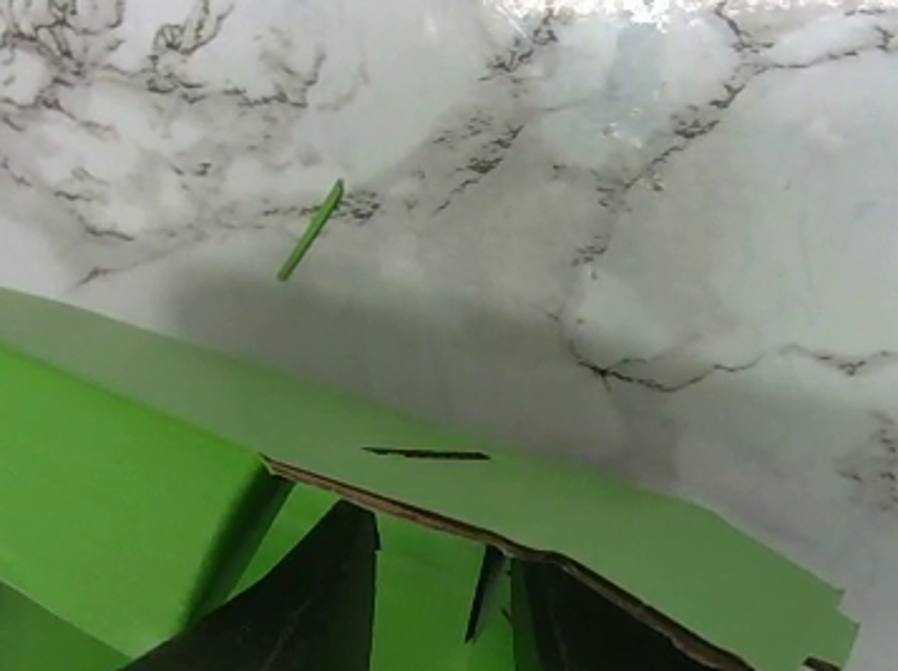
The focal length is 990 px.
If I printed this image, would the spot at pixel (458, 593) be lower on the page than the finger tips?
yes
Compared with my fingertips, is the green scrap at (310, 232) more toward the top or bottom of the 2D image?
top
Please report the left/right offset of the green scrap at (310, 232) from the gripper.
1.1 inches to the left
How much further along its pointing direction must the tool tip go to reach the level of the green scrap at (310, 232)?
3.2 inches
